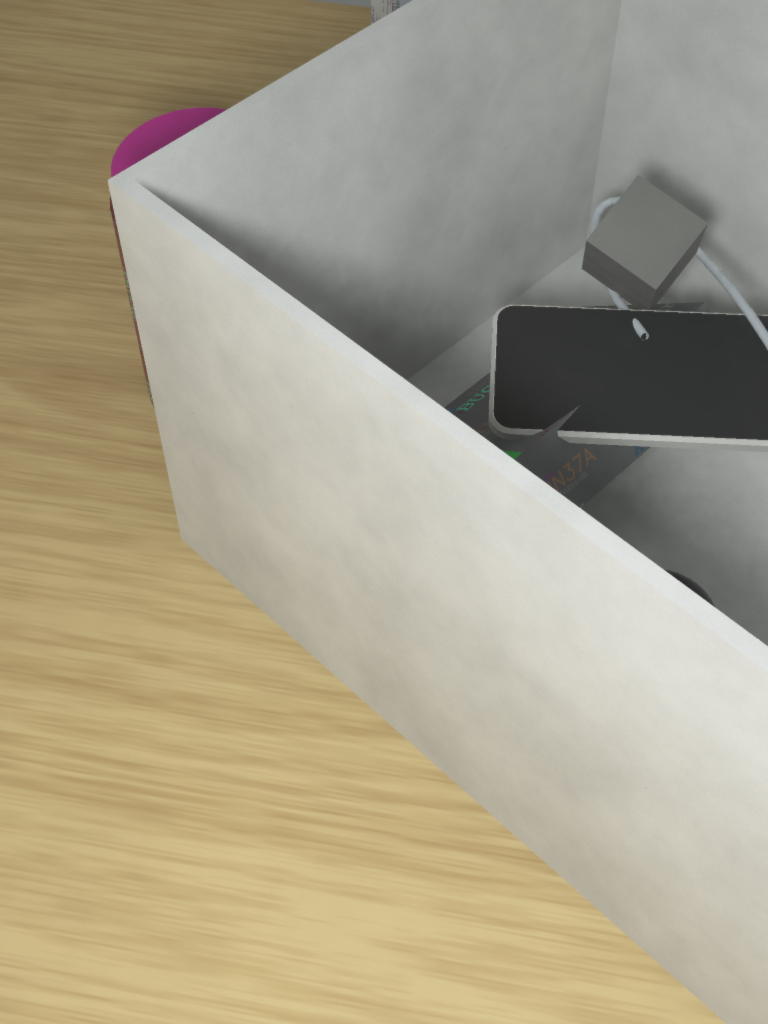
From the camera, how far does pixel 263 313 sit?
47.5 centimetres

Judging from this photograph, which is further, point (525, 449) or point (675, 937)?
point (525, 449)

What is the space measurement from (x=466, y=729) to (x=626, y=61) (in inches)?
13.70

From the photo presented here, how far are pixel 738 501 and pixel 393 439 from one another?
285mm

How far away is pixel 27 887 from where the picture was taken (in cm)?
57.4

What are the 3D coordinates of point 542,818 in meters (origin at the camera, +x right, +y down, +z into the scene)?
(0.063, 0.121, 0.554)

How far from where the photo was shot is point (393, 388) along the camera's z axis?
44.2 cm

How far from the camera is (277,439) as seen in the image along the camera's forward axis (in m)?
0.527

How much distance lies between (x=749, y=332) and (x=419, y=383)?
0.180m

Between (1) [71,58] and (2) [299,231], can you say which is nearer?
(2) [299,231]

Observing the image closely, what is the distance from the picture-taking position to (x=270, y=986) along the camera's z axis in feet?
1.802

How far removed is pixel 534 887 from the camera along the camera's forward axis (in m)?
0.573

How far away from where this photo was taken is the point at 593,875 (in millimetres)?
550

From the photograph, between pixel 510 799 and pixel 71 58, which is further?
pixel 71 58

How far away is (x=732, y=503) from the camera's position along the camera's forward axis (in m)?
0.687

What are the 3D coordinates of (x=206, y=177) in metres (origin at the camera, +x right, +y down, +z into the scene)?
(-0.067, -0.126, 0.530)

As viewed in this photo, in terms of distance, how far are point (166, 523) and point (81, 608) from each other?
0.060 m

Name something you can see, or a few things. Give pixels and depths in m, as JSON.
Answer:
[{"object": "block", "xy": [643, 244], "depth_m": 0.615}]
